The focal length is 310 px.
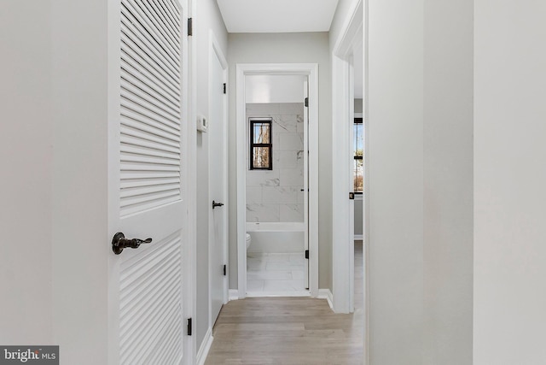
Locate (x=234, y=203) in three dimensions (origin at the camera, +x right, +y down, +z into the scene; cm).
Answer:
(-37, 21, 299)

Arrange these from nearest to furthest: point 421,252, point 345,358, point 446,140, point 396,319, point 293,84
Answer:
1. point 446,140
2. point 421,252
3. point 396,319
4. point 345,358
5. point 293,84

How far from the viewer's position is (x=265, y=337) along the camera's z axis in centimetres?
224

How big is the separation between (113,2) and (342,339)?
7.60 feet

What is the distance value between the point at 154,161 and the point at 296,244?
3605 mm

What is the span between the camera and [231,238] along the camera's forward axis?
3.00m

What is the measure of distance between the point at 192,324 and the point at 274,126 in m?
4.15

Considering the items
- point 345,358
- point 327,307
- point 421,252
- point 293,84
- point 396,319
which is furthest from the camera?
point 293,84

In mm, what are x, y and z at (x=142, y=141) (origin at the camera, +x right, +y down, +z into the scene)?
(-461, -145, 1099)

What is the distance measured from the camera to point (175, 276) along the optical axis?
4.80 feet

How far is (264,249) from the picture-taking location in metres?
4.58

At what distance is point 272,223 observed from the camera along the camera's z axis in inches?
214

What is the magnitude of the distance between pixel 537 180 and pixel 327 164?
2216 mm

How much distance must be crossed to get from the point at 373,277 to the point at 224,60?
2.18m

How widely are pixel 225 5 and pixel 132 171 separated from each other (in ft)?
6.65

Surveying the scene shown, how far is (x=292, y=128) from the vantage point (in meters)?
5.43

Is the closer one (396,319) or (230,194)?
(396,319)

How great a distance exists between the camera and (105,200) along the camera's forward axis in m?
0.80

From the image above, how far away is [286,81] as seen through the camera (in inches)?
169

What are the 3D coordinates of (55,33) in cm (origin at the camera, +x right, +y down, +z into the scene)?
(-43, -29, 61)

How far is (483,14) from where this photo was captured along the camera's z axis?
75 cm

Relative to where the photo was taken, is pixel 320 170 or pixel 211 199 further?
pixel 320 170

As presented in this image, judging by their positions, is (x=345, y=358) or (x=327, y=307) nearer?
(x=345, y=358)
